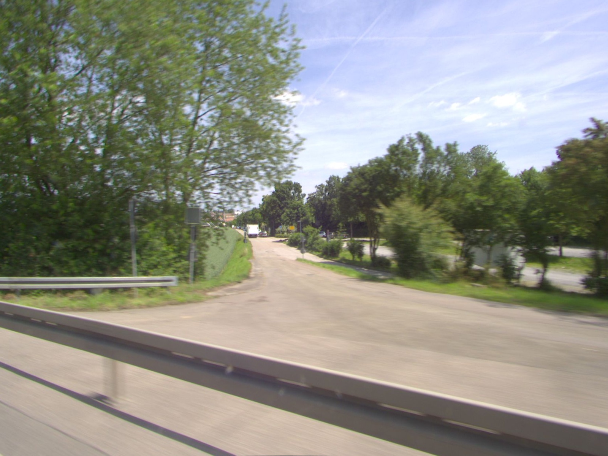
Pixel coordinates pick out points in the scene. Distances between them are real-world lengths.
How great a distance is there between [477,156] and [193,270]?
239 ft

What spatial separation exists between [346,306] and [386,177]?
22.1 metres

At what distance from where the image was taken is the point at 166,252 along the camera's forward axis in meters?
14.3

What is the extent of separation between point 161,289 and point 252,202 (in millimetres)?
8152

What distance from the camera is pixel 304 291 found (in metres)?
13.8

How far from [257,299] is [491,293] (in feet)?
26.2

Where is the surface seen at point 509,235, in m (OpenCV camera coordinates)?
(14.32, 0.53, 26.83)

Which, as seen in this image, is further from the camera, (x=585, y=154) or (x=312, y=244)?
(x=312, y=244)

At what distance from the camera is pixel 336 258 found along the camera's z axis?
4216cm

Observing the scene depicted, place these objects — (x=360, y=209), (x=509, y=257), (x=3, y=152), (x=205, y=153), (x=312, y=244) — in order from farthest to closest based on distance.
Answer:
(x=312, y=244)
(x=360, y=209)
(x=509, y=257)
(x=205, y=153)
(x=3, y=152)

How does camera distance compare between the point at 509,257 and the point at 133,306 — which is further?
the point at 509,257

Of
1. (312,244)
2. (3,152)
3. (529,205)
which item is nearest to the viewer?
(3,152)

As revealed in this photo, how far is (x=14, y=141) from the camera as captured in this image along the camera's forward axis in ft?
31.7

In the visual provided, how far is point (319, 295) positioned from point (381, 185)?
63.2ft

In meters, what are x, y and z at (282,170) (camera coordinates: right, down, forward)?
(-1.05, -2.67, 18.17)

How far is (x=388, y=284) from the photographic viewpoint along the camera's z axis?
16333 mm

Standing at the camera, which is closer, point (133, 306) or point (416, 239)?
point (133, 306)

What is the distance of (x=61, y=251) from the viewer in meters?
11.9

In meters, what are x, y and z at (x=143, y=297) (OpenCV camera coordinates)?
(-5.01, 2.09, 11.35)

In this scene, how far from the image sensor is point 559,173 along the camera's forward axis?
69.0ft

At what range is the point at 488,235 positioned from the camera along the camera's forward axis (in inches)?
981

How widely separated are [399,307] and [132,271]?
890cm

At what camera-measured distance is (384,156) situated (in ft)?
99.5
